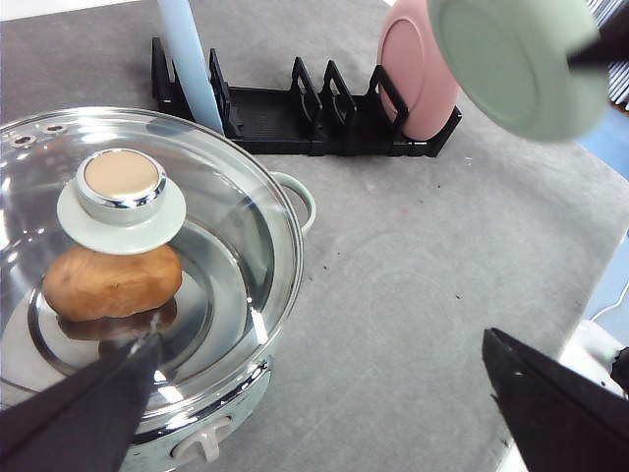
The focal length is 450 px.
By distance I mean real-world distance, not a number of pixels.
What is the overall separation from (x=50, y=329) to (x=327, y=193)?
34.1cm

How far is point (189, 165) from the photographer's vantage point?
378mm

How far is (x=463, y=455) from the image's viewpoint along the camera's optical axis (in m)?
0.414

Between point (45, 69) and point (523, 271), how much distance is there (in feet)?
2.190

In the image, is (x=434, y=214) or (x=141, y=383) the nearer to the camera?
(x=141, y=383)

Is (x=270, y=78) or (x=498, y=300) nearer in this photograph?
(x=498, y=300)

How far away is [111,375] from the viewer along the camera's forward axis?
9.2cm

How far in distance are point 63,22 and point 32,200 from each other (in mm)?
441

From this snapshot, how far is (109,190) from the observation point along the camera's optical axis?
0.809ft

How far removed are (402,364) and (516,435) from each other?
37.1 cm

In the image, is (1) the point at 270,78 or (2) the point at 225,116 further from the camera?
(1) the point at 270,78

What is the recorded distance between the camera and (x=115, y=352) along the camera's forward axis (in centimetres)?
9.9

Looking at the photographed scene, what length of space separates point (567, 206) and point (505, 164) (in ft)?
0.383

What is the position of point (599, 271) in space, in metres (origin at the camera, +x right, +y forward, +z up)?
(0.386, 0.638, -0.052)

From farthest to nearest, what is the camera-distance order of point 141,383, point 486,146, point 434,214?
point 486,146
point 434,214
point 141,383

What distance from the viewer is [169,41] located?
41.3 centimetres

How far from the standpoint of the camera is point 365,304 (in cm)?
48.6

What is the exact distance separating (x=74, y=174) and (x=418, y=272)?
371 mm

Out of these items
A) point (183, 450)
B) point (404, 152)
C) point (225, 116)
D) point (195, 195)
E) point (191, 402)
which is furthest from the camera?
point (404, 152)

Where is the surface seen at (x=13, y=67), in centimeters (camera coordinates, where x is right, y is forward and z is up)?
(-38.9, 55.2, 20.8)

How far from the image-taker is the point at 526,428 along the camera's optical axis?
9.1 cm

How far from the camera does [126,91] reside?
0.584 m

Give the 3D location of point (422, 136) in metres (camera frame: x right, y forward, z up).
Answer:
(0.134, 0.632, 0.140)
